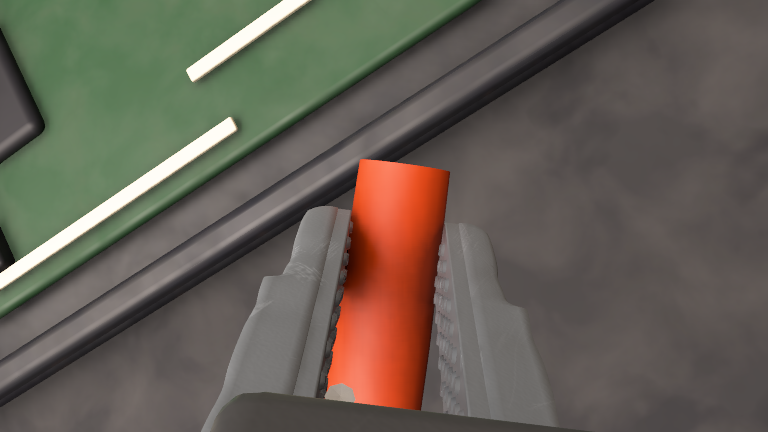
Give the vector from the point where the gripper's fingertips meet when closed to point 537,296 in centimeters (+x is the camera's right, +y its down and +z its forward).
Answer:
(7.2, 3.2, 16.6)

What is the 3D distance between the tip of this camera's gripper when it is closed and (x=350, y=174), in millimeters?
168

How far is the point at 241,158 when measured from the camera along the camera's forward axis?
355 millimetres

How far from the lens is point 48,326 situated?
39.5cm

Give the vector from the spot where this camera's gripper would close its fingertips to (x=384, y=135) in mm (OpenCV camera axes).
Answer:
(-2, -45, 157)

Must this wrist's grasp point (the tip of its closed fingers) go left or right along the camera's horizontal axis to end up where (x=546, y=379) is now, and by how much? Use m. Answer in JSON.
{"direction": "right", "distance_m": 0.024}

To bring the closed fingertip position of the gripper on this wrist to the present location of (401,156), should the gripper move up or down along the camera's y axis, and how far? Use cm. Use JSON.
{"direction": "up", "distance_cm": 3.8}

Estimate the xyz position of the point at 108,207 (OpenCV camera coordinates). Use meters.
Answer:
(-0.147, -0.005, 0.366)

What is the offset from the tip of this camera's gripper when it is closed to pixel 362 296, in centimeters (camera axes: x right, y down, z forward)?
(-0.7, 1.1, -1.1)

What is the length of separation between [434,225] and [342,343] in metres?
0.035

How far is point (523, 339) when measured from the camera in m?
0.120

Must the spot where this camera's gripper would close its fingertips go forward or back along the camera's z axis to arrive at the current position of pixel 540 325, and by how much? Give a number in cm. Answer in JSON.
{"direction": "forward", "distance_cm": 16.5}

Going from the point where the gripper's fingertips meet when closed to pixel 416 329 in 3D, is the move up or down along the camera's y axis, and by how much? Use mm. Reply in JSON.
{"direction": "down", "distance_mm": 19}

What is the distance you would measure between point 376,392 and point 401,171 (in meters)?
0.051

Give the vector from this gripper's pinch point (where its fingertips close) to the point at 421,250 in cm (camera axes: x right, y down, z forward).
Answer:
(0.6, 0.1, -1.1)

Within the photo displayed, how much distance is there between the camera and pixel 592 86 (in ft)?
1.086

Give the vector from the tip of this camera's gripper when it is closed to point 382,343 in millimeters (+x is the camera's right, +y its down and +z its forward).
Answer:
(-3, 22, -12)

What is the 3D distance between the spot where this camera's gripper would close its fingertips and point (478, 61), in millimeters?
170

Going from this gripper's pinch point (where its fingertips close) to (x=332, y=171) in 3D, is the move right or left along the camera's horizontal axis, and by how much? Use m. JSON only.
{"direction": "left", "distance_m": 0.027}

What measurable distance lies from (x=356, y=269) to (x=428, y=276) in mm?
17
